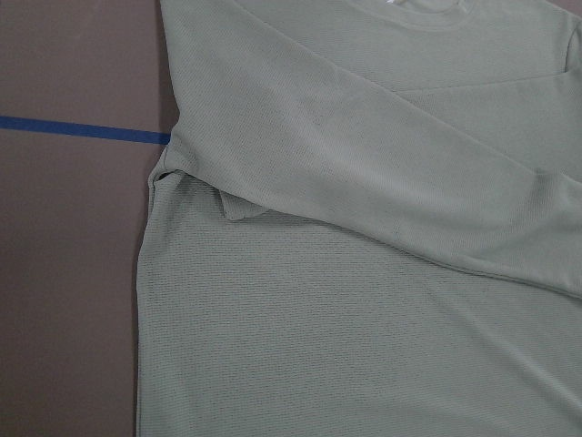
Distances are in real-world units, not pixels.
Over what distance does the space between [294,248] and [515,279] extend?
0.225 m

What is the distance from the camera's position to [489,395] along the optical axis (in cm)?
37.8

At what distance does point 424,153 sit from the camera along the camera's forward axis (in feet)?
1.358

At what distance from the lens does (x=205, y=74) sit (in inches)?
14.50

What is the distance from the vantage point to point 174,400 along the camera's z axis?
0.999ft

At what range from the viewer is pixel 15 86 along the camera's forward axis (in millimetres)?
323

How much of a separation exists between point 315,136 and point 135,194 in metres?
0.163

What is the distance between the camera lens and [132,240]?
1.062 feet

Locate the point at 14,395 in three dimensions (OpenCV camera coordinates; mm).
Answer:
(-185, 116, 280)

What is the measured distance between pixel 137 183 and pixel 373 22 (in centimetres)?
28.7

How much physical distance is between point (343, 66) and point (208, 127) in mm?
150

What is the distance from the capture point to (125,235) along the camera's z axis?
323 mm

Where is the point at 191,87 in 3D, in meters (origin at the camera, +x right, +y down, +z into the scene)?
(-0.086, -0.114, 0.362)

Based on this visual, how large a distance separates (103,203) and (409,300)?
268 millimetres

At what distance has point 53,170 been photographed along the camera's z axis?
12.51 inches

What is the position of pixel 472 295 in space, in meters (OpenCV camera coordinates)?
(0.170, 0.070, 0.396)

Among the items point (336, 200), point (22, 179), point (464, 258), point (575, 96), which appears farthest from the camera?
point (575, 96)

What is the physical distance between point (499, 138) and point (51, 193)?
42.6 cm

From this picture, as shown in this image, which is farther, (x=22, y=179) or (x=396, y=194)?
(x=396, y=194)

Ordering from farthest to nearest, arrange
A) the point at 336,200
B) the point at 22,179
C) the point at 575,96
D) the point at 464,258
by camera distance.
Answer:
the point at 575,96
the point at 464,258
the point at 336,200
the point at 22,179

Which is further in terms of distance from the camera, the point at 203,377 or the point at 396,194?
the point at 396,194

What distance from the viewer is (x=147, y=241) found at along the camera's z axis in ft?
1.060

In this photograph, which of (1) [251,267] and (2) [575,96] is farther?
(2) [575,96]
